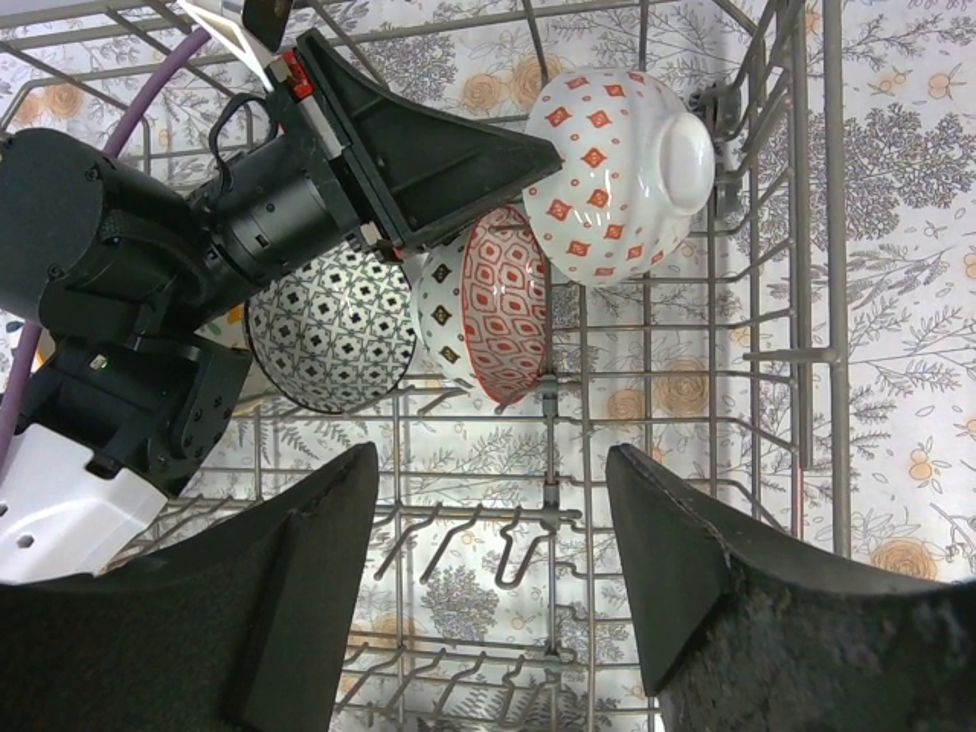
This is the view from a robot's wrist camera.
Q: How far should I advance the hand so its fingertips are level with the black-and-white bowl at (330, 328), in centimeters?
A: 19.3 cm
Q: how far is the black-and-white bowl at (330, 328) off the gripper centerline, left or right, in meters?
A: left 0.108 m
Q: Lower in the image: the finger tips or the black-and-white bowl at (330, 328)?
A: the finger tips
